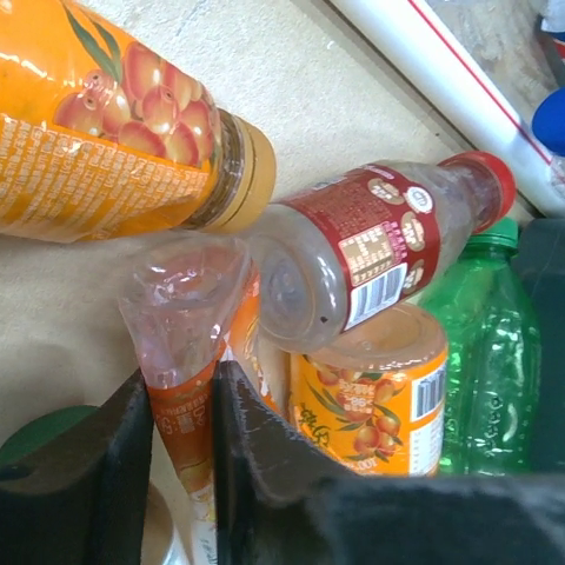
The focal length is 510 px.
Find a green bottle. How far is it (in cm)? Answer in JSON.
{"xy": [474, 299], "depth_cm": 25.8}
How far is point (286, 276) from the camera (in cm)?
18.0
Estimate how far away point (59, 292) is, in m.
0.17
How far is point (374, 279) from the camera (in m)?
0.18
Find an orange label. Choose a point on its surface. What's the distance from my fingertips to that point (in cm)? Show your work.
Where the fingertips would meet: at (190, 369), depth: about 14.8 cm
Orange label: at (366, 414), depth: about 19.7 cm
Ahead = object depth - fingertip depth = 19.7 - 14.8 = 4.9 cm
Right of the fingertips: about 6.6 cm
Down from the fingertips: about 2.6 cm
Straight-line distance = sqrt(ahead^2 + right^2 + down^2) = sqrt(4.9^2 + 6.6^2 + 2.6^2) = 8.6 cm
